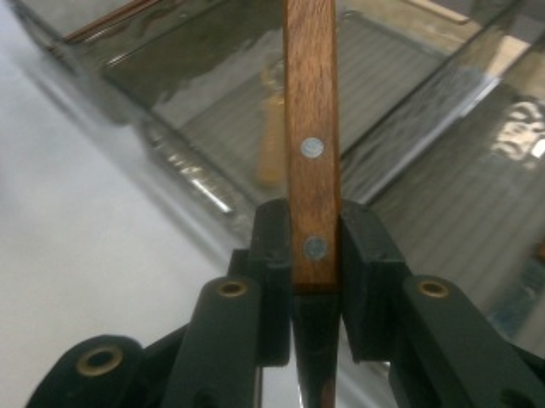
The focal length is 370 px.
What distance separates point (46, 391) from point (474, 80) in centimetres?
32.9

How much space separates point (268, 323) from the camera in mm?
72

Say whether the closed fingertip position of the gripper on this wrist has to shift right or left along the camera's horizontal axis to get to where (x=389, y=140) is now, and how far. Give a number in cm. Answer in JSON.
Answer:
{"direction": "right", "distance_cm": 5.9}

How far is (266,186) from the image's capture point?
10.47 inches

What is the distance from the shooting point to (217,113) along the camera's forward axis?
1.005ft

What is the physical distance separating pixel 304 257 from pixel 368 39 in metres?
0.324

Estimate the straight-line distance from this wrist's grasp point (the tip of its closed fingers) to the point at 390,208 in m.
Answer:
0.153

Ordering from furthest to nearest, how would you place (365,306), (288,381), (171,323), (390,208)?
(390,208) → (171,323) → (288,381) → (365,306)

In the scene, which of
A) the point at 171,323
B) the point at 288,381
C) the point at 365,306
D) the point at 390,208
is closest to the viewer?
the point at 365,306

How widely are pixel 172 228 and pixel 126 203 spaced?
0.043m

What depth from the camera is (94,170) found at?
0.930 ft

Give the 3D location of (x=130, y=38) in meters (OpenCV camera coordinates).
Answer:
(-0.100, -0.117, 0.262)

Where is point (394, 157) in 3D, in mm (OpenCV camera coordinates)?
(84, -32, 253)

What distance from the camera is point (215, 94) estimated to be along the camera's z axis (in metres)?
0.311

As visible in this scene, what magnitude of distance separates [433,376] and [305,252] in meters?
0.037

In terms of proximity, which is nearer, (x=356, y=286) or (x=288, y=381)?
(x=356, y=286)

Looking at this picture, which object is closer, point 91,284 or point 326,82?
point 326,82

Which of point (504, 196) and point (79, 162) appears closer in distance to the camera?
point (504, 196)

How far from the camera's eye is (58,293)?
233 millimetres

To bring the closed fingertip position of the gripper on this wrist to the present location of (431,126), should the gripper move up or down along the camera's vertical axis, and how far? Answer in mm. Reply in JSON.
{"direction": "up", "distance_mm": 65}

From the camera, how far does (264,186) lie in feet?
0.872

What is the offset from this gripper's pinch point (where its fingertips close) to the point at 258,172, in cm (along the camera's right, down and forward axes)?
(-2.1, -2.9, 15.7)

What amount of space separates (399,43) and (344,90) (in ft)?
0.276

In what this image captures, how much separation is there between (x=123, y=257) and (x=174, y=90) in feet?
0.413

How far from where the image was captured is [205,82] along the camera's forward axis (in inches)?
11.59

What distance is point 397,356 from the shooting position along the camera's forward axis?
71 millimetres

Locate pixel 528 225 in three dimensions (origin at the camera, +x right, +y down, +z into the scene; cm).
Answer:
(16.8, 1.4, 23.9)
